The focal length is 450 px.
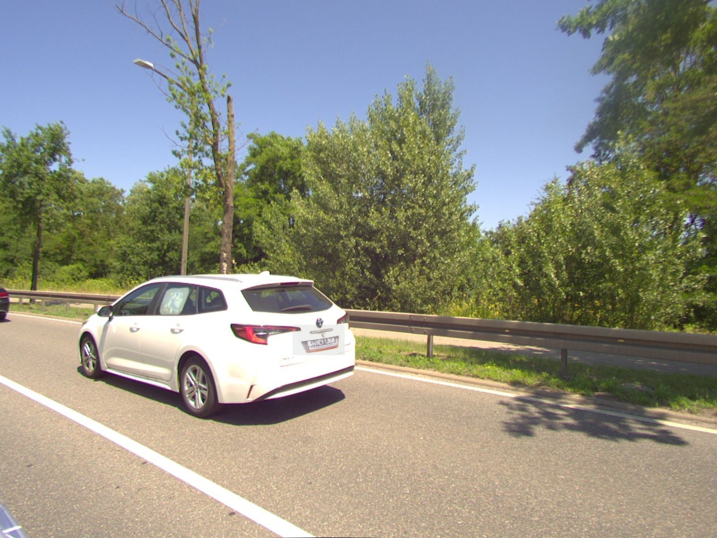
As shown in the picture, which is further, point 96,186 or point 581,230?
point 96,186

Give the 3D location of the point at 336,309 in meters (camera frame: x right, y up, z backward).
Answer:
(-0.20, -0.36, -4.06)

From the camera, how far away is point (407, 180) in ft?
42.8

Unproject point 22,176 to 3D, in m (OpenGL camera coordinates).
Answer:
(-13.96, 3.74, -17.73)

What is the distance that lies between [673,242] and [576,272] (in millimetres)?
2161

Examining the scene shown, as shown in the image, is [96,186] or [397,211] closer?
[397,211]

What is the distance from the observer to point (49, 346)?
8845 mm

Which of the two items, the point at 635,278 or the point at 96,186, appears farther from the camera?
the point at 96,186

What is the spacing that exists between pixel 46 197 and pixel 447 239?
1604cm

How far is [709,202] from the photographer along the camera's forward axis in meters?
13.6

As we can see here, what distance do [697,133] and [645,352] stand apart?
3.77 metres

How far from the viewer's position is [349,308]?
4.14 meters

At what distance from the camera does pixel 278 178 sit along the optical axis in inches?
1058

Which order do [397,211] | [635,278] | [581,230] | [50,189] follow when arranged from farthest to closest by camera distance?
[50,189]
[397,211]
[581,230]
[635,278]

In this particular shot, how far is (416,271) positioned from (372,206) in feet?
8.35

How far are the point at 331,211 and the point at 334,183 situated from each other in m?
1.21

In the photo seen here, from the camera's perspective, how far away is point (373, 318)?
4283 millimetres

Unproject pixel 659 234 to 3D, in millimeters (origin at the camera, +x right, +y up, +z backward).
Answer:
(6834, 758, -10612)

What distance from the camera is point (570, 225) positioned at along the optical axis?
11.7 metres

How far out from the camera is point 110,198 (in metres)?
41.4

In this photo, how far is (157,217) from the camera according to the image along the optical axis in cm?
3361

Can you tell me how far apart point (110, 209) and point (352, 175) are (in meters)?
36.9

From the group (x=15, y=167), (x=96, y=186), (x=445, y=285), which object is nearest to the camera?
(x=445, y=285)
